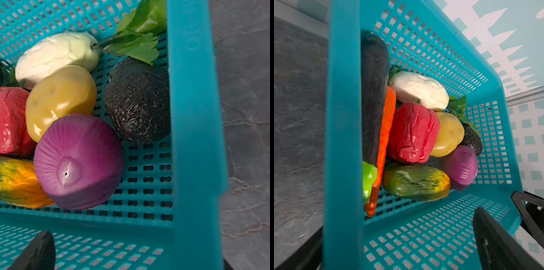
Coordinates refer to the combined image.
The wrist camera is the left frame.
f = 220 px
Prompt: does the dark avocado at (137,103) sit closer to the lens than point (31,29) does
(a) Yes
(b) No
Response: a

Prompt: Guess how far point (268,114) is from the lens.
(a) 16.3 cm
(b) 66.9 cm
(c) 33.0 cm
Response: a

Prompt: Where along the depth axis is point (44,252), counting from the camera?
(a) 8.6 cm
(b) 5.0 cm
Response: a

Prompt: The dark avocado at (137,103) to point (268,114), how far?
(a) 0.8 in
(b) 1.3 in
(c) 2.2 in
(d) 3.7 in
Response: d

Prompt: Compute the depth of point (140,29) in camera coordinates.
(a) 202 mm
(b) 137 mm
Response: a

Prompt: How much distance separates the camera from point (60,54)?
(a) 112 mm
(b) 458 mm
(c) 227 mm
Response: c

